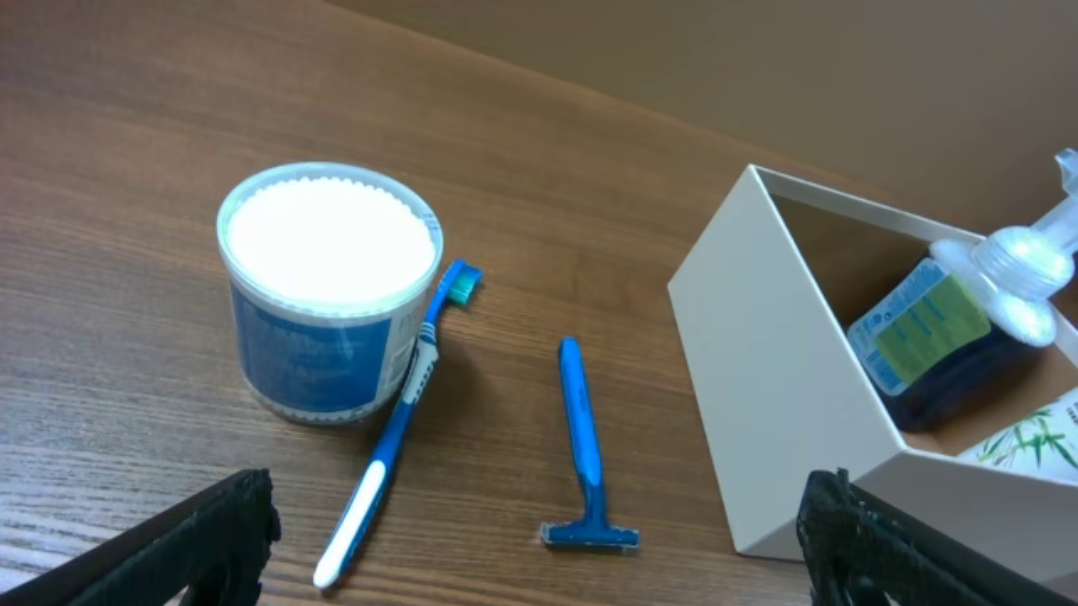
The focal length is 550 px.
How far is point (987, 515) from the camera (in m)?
0.226
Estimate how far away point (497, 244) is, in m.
0.356
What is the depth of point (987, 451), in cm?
28.5
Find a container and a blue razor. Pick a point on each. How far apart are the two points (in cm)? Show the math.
Container: at (324, 350), depth ~ 19.5 cm
Blue razor: at (590, 532), depth ~ 23.3 cm
Gap in the image plane ~ 12.7 cm
Depth gap = 23.3 - 19.5 = 3.8 cm
Straight-line distance = sqrt(gap in the image plane**2 + depth gap**2) = sqrt(12.7**2 + 3.8**2) = 13.3 cm
